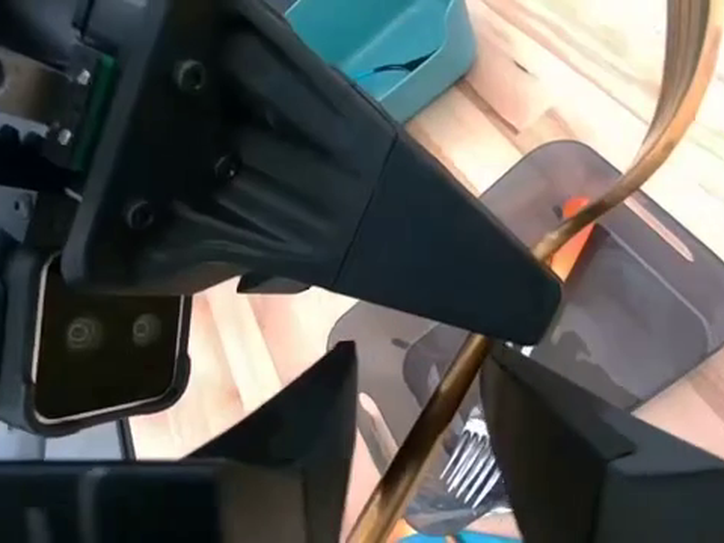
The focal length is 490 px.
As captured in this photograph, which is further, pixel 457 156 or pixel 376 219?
pixel 457 156

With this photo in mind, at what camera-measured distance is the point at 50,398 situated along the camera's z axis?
11.9 centimetres

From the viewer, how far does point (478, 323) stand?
0.289 feet

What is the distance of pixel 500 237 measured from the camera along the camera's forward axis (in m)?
0.085

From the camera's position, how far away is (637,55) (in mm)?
349

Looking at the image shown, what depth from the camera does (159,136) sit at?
0.084 m

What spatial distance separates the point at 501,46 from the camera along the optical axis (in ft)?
1.368

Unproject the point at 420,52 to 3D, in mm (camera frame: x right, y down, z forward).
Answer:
(55, -206, 460)

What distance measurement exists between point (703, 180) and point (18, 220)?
13.79 inches

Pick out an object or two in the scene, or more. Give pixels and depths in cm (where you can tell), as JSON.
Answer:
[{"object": "grey tray", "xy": [671, 309], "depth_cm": 28.6}, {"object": "gold fork", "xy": [653, 136]}]

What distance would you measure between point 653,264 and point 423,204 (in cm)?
27.4

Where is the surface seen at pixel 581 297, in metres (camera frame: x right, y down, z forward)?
(0.143, 0.017, 0.315)

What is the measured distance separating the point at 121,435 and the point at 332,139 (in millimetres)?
546

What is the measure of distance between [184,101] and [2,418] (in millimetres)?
87

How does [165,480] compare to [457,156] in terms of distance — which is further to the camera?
[457,156]

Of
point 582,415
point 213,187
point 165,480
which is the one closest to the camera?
point 165,480

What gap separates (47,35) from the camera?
3.31 inches

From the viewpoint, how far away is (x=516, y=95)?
15.50 inches
